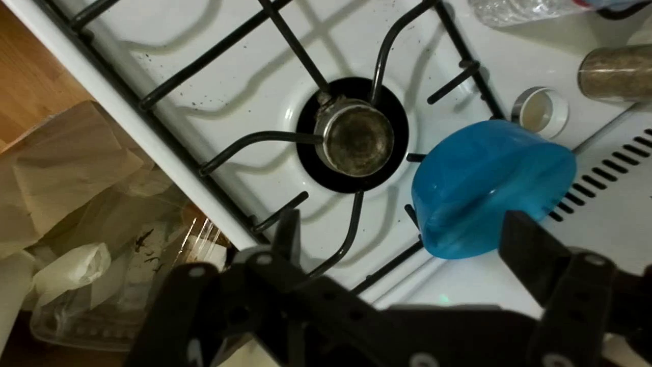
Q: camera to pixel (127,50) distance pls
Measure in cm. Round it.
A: approximately 28 cm
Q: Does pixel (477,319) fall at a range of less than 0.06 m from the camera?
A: no
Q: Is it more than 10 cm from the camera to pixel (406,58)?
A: yes
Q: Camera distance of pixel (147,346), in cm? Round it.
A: approximately 8 cm
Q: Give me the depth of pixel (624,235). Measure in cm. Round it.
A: approximately 28 cm
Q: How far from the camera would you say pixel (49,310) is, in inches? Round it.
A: approximately 17 in
